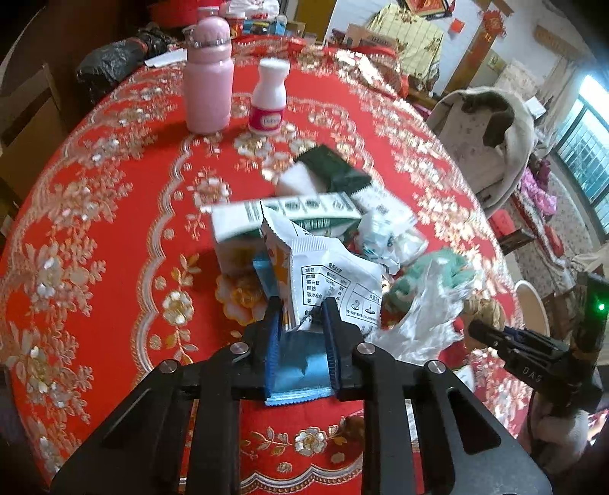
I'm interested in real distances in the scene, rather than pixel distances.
Operator: need distance the spot at x=437, y=81 to the spot at x=478, y=138
Tell me briefly.
Robot: About 2503 millimeters.
Operator: From where the camera sits, does the spot at x=303, y=363 lie nearer than the spot at x=223, y=115? (yes/no)
Robot: Yes.
Operator: Range to the spot at x=437, y=81? Tell me briefly.
Robot: I'd estimate 2081 millimeters.
Operator: How distant is the spot at x=321, y=164 from the spot at x=211, y=98? Tell me briefly.
Robot: Best guess: 173 millimeters.
Operator: From this vantage point, how far off is the spot at x=321, y=164? Tell me briefly.
Robot: 235 millimeters, roughly.
